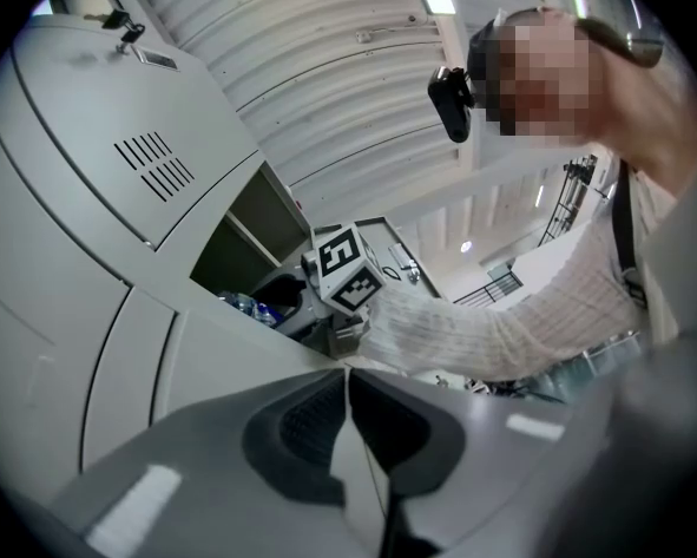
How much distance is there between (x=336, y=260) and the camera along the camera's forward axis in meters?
0.200

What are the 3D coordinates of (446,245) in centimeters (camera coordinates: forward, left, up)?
(534.5, -318.4, 107.6)

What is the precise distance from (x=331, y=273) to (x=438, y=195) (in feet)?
5.951

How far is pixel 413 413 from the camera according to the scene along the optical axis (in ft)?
0.189

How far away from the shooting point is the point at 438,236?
4.963 metres

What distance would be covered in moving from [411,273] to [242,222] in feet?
1.595

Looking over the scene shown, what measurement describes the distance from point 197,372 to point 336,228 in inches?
21.60

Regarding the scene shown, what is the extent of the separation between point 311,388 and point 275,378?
0.084 meters

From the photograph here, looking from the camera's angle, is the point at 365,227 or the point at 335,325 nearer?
the point at 335,325

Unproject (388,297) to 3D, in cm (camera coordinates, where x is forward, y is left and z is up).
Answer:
(25.3, -5.8, -2.7)

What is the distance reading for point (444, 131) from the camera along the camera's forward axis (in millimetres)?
1272

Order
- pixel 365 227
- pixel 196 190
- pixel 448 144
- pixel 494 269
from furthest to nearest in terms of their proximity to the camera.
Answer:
1. pixel 494 269
2. pixel 448 144
3. pixel 365 227
4. pixel 196 190

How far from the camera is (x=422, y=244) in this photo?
5.084 metres

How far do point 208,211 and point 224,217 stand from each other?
131mm

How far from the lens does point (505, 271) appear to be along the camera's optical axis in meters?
5.518

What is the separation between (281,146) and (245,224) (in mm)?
1151

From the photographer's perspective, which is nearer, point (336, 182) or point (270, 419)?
point (270, 419)

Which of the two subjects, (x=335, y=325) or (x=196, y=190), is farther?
(x=335, y=325)

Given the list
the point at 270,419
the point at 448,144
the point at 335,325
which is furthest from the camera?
the point at 448,144

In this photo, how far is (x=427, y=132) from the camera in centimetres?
127.3

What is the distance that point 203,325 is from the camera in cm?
9.8

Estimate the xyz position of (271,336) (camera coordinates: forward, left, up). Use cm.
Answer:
(16.8, 7.8, -5.9)

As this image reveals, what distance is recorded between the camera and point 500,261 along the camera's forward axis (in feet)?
18.157
